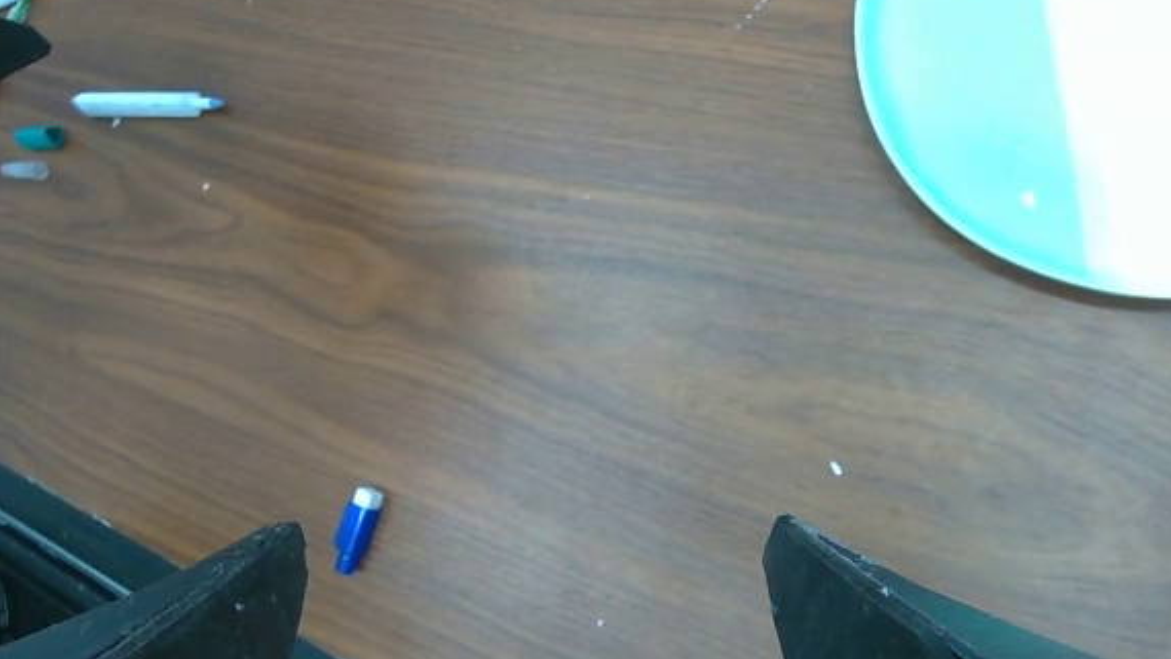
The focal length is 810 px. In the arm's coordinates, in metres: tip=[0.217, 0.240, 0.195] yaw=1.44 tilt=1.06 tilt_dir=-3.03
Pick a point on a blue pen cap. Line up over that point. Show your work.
Blue pen cap: at (352, 540)
Where the gripper would land: (725, 544)
Offset right in the picture ≈ -0.166 m
Offset up in the picture ≈ 0.002 m
Picture right, in the arm's axes = (cos(yaw), sin(yaw)) = (cos(1.44), sin(1.44)) = (0.130, 0.991)
Picture up, in the arm's axes = (-sin(yaw), cos(yaw)) = (-0.991, 0.130)
Move = offset right · picture right + offset up · picture up = -0.166 · (0.130, 0.991) + 0.002 · (-0.991, 0.130) = (-0.024, -0.164) m
Goal = tip + move = (0.217, 0.240) + (-0.024, -0.164) = (0.193, 0.076) m
Distance to move = √((-0.024)² + (-0.164)²) = 0.166 m
Lined up before the move (within 0.02 m)? 0.166 ≥ 0.02, so no
